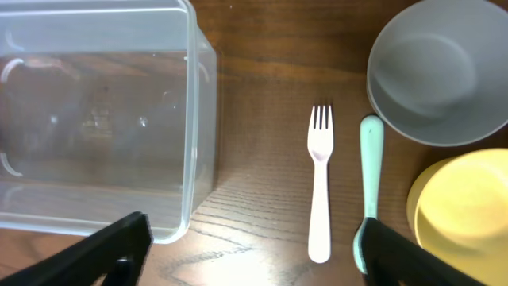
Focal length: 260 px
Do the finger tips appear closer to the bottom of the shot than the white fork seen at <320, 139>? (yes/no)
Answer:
Yes.
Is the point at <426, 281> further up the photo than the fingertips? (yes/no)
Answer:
No.
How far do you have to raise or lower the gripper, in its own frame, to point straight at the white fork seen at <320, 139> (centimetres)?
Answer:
The up/down offset of the white fork seen at <320, 139> from the tool axis, in the gripper frame, is 3.6 cm down.
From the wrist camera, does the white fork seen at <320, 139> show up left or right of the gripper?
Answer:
It's right for the white fork seen at <320, 139>.
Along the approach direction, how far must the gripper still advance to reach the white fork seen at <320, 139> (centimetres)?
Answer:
I'd say 17.0 cm.
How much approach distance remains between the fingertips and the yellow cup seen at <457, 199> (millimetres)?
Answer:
Roughly 132 mm.
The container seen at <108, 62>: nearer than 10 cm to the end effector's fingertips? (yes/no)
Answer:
no
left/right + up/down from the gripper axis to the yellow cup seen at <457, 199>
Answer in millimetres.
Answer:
Aligning the claw with the yellow cup seen at <457, 199> in the gripper's frame takes 199 mm to the right and 82 mm down.
